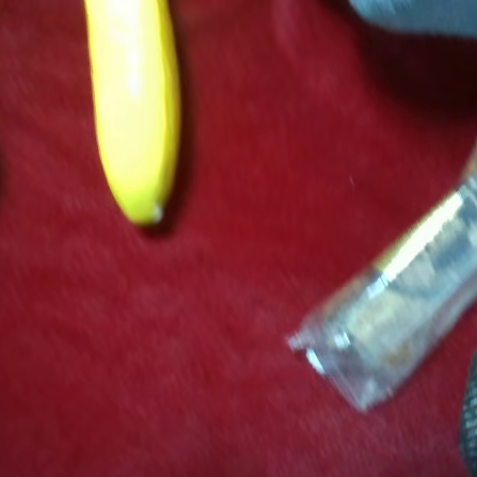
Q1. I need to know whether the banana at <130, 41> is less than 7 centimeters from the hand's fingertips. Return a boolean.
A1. False

